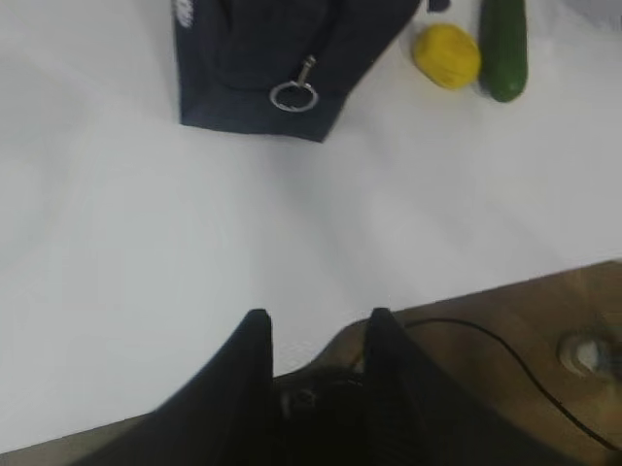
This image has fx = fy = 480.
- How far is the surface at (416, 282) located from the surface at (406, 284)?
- roughly 1.0 cm
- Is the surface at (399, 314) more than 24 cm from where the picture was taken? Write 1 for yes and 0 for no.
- 1
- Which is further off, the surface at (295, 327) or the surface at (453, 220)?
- The surface at (453, 220) lies farther out.
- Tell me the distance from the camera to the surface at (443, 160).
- Around 44.8 cm.
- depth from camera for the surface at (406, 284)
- I'd estimate 42.2 cm.
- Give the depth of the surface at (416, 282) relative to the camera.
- Approximately 42.6 cm.
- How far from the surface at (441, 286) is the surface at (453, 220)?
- About 6.2 cm.
